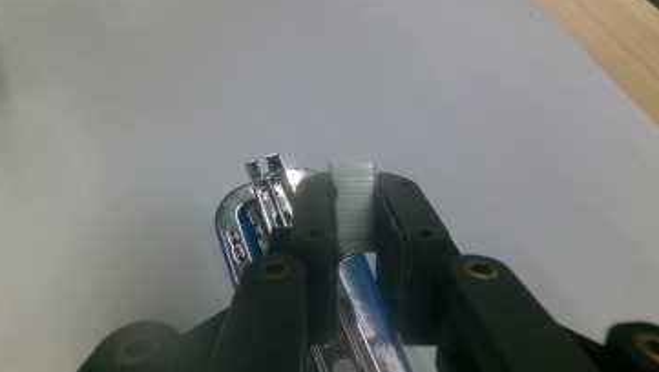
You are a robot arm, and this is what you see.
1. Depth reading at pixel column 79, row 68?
Approximately 22.9 cm
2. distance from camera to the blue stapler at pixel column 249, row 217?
Approximately 17.0 cm
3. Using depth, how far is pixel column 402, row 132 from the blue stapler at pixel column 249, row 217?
Approximately 9.5 cm
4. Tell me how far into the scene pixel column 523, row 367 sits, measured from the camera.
Approximately 5.0 cm
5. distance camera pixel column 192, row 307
Approximately 17.1 cm
